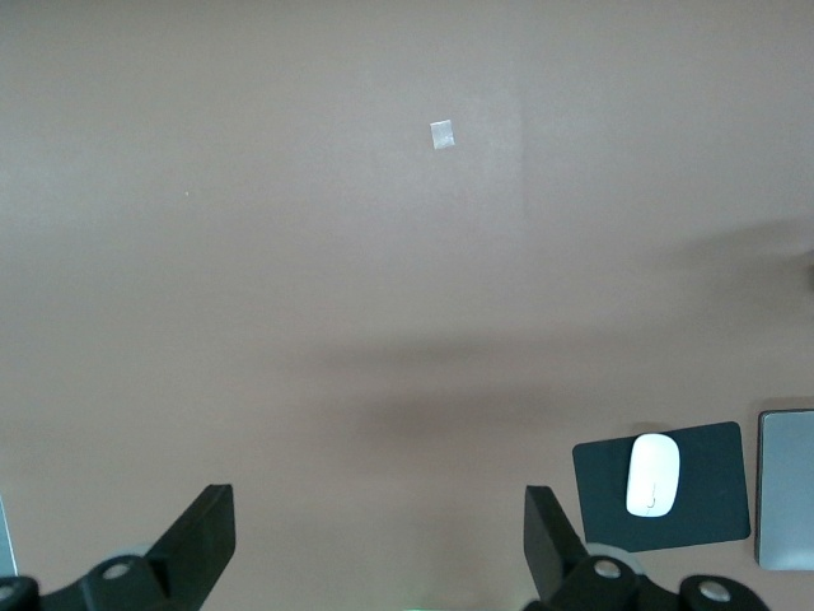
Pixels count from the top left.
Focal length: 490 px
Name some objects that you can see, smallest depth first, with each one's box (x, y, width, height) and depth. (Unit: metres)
small white sticker: [431, 120, 24, 30], 0.581 m
gray laptop: [755, 409, 59, 161], 0.613 m
white computer mouse: [626, 434, 54, 84], 0.614 m
black mouse pad: [572, 423, 178, 128], 0.628 m

